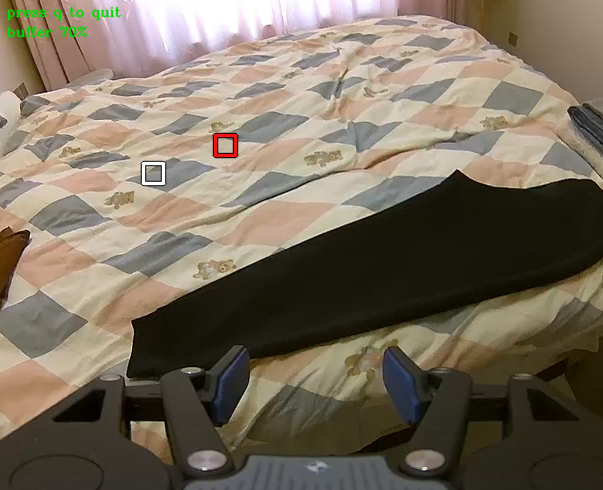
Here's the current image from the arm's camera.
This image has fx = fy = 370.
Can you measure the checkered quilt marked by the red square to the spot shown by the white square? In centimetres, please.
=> Around 19.2 centimeters
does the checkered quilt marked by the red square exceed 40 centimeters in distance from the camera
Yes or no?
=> Yes
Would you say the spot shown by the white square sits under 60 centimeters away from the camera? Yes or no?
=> No
